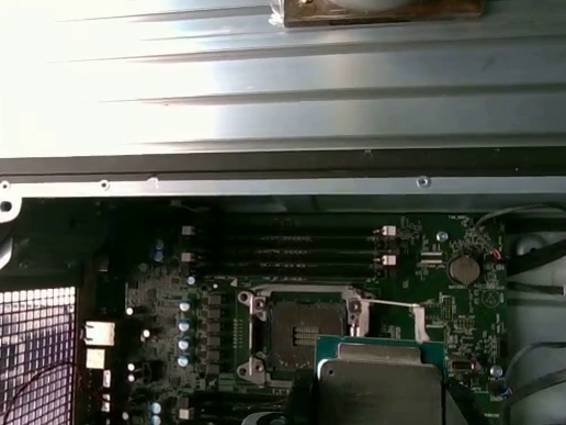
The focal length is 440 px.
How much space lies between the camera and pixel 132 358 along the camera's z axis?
1.081ft

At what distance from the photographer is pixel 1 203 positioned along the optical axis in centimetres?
20.2

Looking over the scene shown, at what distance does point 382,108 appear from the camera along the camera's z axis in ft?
1.142

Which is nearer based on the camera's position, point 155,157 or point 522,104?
point 155,157

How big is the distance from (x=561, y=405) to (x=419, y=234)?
156mm

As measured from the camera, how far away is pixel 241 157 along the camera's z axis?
187 mm

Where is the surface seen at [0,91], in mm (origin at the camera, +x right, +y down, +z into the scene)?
(-261, -111, 400)

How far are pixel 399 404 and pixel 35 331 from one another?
0.760ft

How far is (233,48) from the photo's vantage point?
1.217 ft

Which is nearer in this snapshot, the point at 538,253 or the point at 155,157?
the point at 155,157

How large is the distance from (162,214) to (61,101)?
0.509 feet

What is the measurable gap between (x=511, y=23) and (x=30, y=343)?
41.4 centimetres

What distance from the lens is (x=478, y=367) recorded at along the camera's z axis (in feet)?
0.977

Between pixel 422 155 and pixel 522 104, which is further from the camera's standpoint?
pixel 522 104

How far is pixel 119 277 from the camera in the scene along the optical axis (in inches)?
13.35

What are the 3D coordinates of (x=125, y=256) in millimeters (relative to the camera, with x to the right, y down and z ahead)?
(-124, 35, 341)

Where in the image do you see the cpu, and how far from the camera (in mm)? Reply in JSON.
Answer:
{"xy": [381, 416], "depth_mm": 135}

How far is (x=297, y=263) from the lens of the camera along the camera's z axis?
12.80 inches
